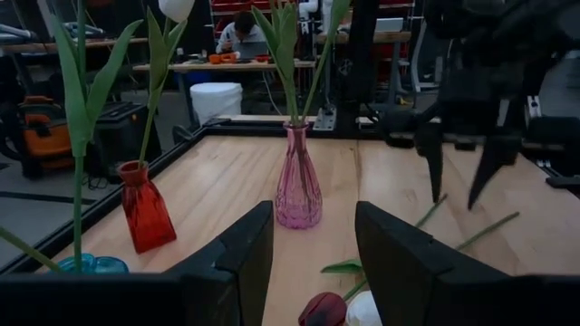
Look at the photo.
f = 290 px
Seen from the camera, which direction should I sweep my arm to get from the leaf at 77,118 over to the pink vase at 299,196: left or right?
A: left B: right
B: right

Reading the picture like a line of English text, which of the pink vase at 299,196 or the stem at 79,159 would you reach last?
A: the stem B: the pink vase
B: the pink vase

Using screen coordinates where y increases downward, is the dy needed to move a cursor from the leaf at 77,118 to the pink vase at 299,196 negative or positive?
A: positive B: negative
A: positive

